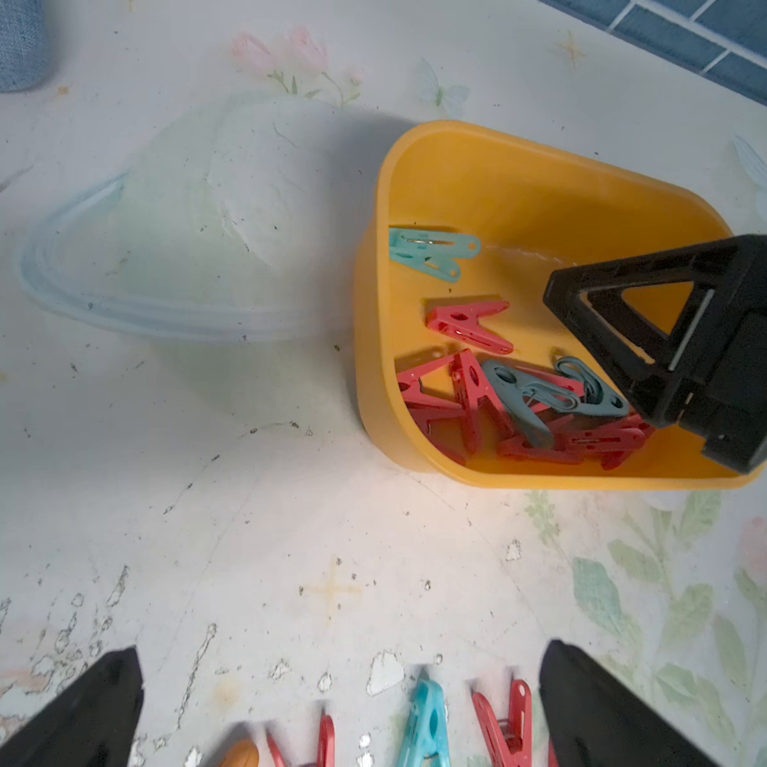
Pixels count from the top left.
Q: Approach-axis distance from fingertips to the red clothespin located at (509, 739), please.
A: About 70 millimetres.
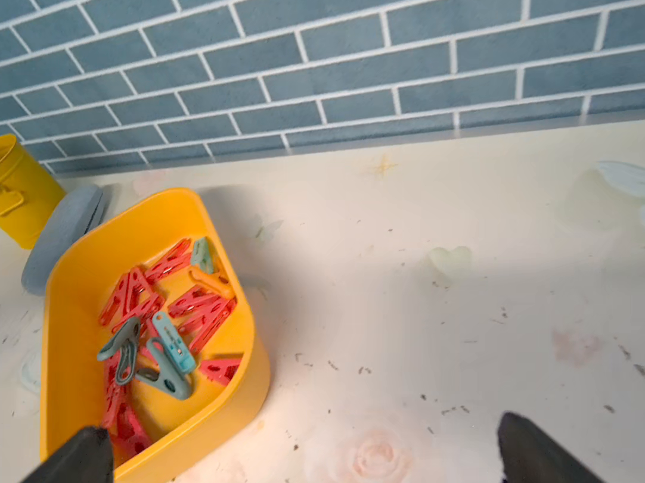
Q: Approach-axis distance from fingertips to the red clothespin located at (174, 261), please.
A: About 301 millimetres.
